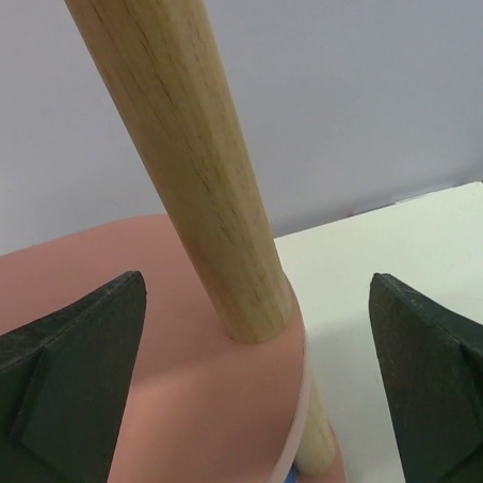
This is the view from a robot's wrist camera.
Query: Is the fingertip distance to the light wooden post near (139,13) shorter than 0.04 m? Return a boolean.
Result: false
